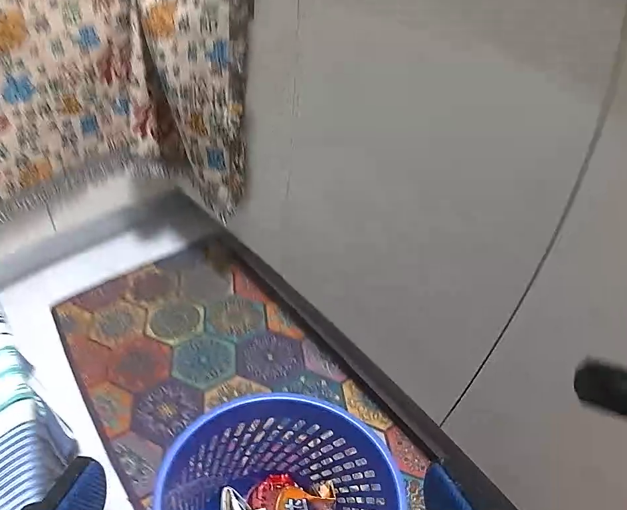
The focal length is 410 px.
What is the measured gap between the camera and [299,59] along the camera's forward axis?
1.806 ft

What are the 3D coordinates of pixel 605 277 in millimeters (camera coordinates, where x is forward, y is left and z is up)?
(322, -283, -4)

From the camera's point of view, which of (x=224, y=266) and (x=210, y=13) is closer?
(x=210, y=13)

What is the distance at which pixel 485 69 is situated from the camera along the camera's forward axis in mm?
354

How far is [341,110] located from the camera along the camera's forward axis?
52.9 centimetres

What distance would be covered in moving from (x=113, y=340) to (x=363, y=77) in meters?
0.676

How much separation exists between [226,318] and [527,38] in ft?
2.436

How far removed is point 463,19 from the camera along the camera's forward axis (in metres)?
0.347

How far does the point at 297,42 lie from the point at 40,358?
30.04 inches

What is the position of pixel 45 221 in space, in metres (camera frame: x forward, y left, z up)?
(0.829, 0.631, 0.112)

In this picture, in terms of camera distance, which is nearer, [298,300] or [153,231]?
[298,300]

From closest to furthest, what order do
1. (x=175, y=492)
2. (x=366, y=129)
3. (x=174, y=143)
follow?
(x=175, y=492), (x=366, y=129), (x=174, y=143)

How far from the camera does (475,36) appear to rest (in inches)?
13.61

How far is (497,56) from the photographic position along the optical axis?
1.111 feet

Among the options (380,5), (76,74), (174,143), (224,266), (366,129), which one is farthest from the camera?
(224,266)

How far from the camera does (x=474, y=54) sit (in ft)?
1.168

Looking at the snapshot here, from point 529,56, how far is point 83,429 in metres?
0.826

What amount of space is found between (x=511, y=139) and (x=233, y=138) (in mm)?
492

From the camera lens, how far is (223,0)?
22.27 inches

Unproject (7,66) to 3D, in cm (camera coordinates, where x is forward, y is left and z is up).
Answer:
(57.7, 56.7, 41.5)

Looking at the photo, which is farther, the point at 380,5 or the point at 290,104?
the point at 290,104

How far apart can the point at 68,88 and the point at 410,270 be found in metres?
0.754

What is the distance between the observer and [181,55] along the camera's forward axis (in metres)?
0.662
